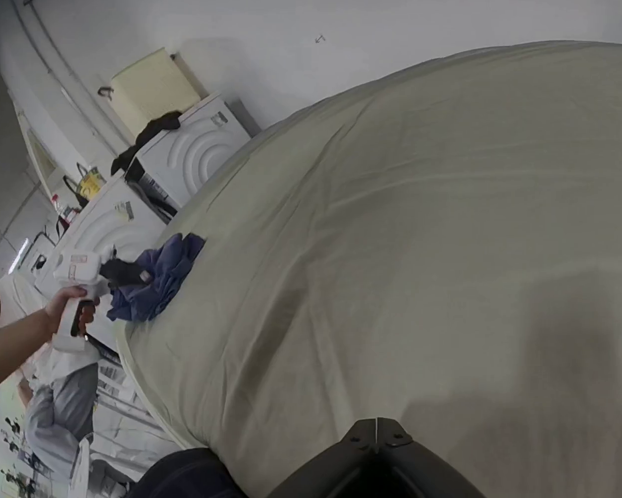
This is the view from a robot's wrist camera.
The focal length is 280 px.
Okay, how far behind pixel (340, 413) does pixel (447, 187) sit?
(A) 5.2 centimetres
(B) 7.5 centimetres
(C) 10.8 centimetres
(D) 3.6 centimetres
(B)
What's nearer the camera in this picture, pixel (282, 371) or pixel (414, 387)?
(A) pixel (282, 371)
(B) pixel (414, 387)
(B)
Let me know the depth of pixel (431, 156).
(A) 5.0 centimetres
(B) 15.3 centimetres
(C) 26.7 centimetres
(D) 8.8 centimetres
(C)
quick q: pixel (166, 279) under 100 centimetres from the cam?
(A) No
(B) Yes
(B)
